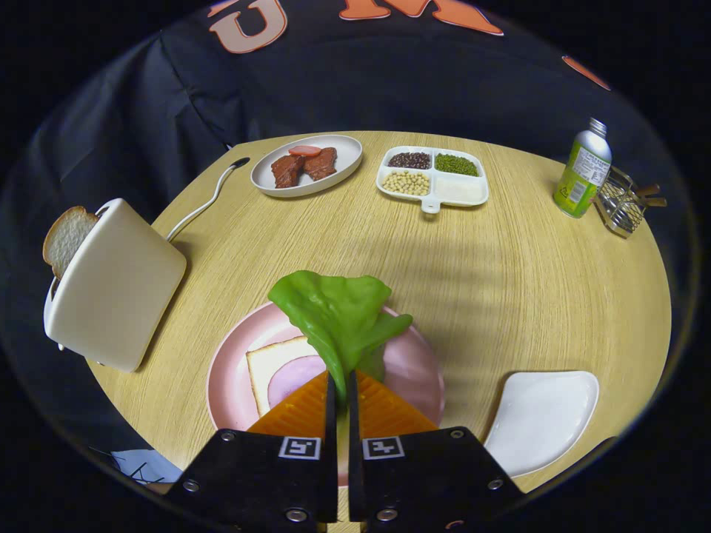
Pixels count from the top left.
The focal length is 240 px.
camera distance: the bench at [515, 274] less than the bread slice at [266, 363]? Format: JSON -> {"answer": false}
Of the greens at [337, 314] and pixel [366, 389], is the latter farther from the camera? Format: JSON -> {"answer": false}
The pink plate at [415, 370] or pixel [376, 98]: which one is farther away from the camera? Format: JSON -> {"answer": "pixel [376, 98]"}
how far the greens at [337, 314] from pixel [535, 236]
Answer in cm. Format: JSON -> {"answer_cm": 26.4}
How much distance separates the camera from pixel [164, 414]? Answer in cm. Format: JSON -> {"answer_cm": 16.8}
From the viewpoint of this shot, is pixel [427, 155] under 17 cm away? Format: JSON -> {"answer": false}
